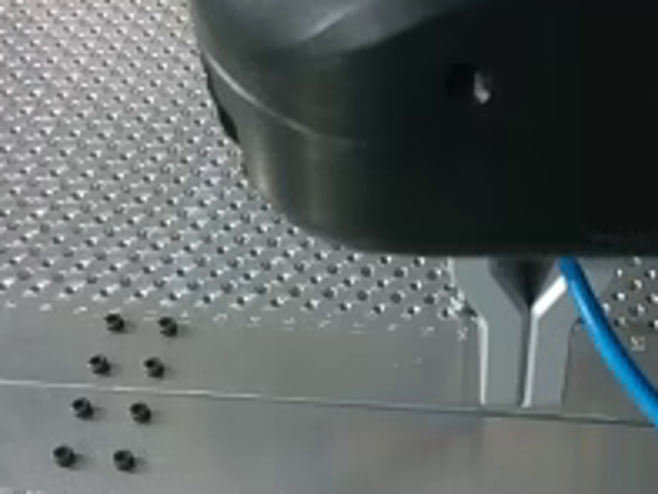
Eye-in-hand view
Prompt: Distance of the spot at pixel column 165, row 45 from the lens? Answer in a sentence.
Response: Looking through the camera, the spot at pixel column 165, row 45 is about 31.0 in away.

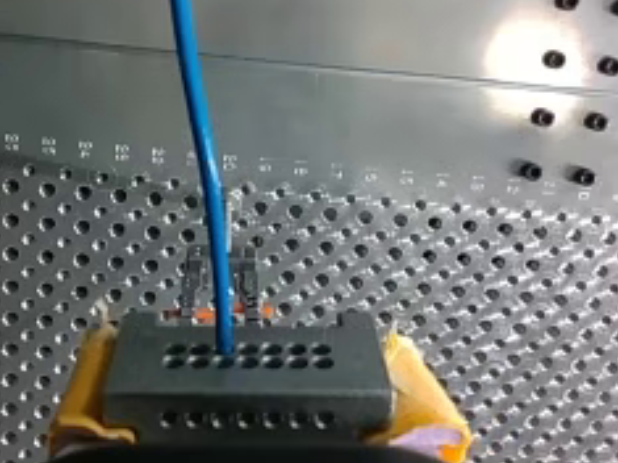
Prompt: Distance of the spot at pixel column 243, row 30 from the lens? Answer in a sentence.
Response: Looking through the camera, the spot at pixel column 243, row 30 is about 16.4 in away.

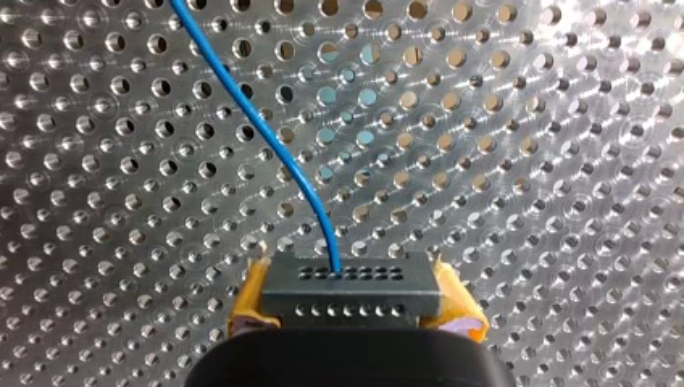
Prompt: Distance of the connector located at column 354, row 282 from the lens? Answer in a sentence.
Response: Looking through the camera, the connector located at column 354, row 282 is about 4.4 in away.

